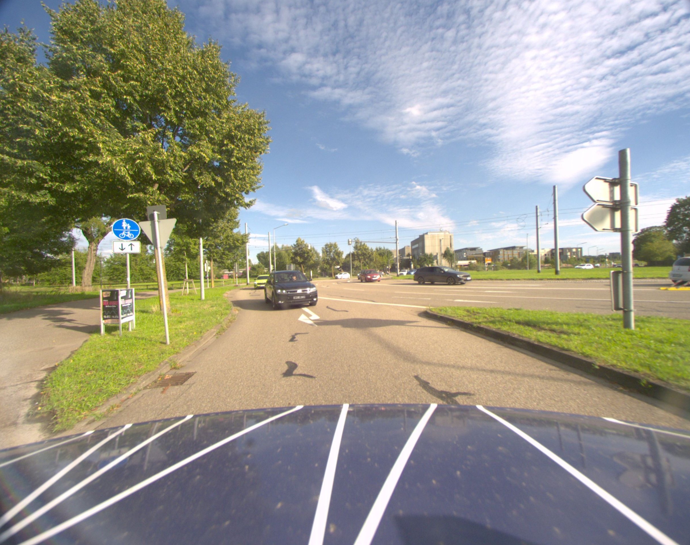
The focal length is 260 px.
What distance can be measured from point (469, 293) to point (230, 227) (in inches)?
865

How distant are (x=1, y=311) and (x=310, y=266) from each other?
5954cm

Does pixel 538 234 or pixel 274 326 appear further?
pixel 538 234

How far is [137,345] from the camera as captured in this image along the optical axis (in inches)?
243

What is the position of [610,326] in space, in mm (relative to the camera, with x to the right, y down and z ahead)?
(5748, 1179, 5566)

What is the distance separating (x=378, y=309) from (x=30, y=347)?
9.98m

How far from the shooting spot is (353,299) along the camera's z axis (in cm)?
1469

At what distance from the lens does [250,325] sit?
8.45 meters

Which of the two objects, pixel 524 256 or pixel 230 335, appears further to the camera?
pixel 524 256

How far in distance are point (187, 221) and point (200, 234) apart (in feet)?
4.20

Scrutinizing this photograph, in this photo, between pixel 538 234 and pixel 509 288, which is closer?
pixel 509 288

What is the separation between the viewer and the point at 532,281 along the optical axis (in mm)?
18622

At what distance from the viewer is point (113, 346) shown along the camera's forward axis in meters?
6.21

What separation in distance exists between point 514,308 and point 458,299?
9.39 ft

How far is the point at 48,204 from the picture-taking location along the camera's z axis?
6956 mm

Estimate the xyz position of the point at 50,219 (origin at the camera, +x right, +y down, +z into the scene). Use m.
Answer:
(-8.58, -1.55, 7.65)

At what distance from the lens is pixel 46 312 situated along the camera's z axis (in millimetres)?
12546

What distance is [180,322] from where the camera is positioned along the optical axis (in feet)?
29.6

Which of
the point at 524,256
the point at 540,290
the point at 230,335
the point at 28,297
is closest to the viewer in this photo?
the point at 230,335

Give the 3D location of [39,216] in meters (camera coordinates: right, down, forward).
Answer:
(-8.86, -1.63, 7.63)

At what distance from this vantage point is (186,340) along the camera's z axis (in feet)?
21.3

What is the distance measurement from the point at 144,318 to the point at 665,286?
2428 centimetres

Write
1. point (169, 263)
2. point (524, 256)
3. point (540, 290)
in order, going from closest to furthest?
point (540, 290), point (169, 263), point (524, 256)
